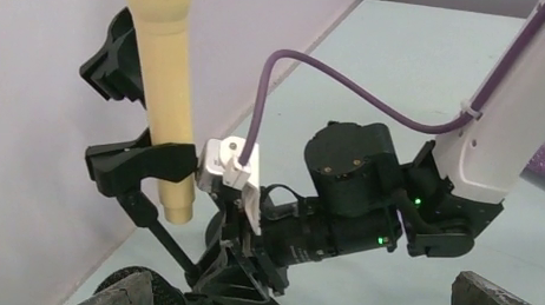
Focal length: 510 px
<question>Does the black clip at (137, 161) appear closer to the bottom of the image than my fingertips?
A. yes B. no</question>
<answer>B</answer>
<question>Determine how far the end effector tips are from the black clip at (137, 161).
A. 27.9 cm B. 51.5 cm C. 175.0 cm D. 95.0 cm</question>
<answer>A</answer>
